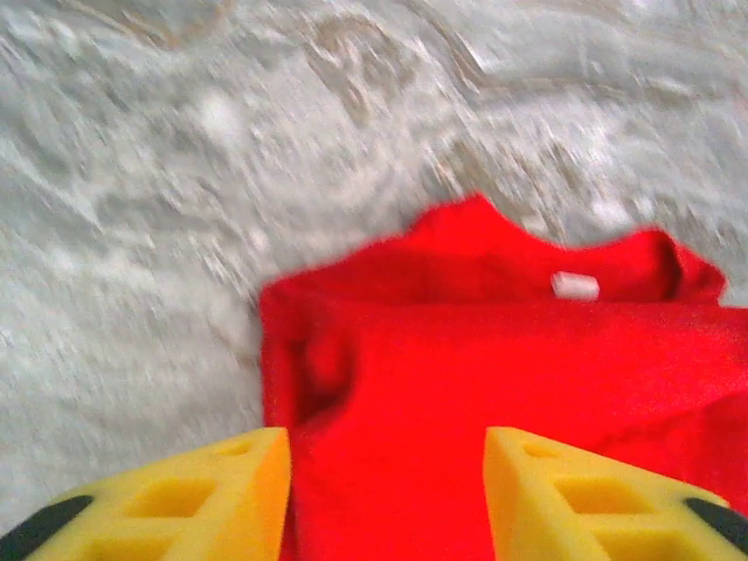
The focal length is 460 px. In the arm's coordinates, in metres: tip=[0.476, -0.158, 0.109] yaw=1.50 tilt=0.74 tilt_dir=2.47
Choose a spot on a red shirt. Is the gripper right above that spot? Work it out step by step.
Red shirt: pixel (468, 362)
Spot straight below the gripper: (285, 408)
Gap right in the picture ≈ 0.064 m
Gap up in the picture ≈ 0.016 m
Picture right, in the arm's axes = (cos(yaw), sin(yaw)) = (cos(1.50), sin(1.50)) = (0.071, 0.997)
Picture up, in the arm's axes = (-sin(yaw), cos(yaw)) = (-0.997, 0.071)
Move = gap right * picture right + gap up * picture up = 0.064 * (0.071, 0.997) + 0.016 * (-0.997, 0.071) = (-0.011, 0.065) m
Target = tip + move = (0.476, -0.158) + (-0.011, 0.065) = (0.465, -0.093) m
Length of the move = sqrt((-0.011)^2 + 0.065^2) = 0.066 m
Lined up (within 0.02 m)? 0.066 >= 0.02, so no
